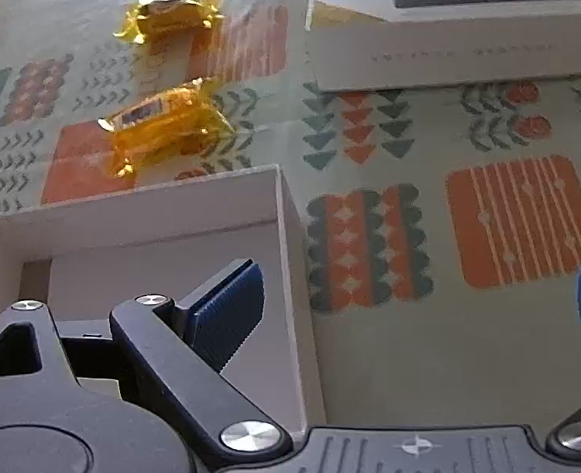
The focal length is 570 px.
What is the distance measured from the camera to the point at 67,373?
0.075 meters

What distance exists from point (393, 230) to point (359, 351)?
0.093m

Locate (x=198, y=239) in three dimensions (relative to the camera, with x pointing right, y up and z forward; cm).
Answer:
(-6.9, -0.4, 42.9)

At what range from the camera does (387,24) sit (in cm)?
41.7

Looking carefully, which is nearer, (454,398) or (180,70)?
(454,398)

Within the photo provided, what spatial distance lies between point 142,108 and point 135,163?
48mm

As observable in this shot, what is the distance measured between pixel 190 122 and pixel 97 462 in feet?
1.417

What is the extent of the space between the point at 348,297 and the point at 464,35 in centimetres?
22.1

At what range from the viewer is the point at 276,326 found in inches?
15.02

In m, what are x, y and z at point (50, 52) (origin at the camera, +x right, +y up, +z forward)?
(-0.295, 0.200, 0.620)

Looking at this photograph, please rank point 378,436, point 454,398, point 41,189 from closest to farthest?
point 378,436 → point 454,398 → point 41,189

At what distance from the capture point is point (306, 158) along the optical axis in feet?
1.504

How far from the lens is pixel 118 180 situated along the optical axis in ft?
1.614

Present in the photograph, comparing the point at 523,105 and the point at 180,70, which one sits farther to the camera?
the point at 180,70

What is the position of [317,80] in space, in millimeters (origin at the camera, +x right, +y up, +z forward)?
(21, 132, 477)

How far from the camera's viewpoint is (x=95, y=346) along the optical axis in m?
0.094

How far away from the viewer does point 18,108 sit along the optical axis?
1.898 feet

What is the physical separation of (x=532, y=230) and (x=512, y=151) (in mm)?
72

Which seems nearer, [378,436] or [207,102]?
[378,436]

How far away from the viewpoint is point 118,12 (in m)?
0.629

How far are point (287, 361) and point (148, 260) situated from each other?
13.5 cm

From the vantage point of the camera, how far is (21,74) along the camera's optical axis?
61.1cm

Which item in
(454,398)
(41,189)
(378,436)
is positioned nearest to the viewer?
(378,436)
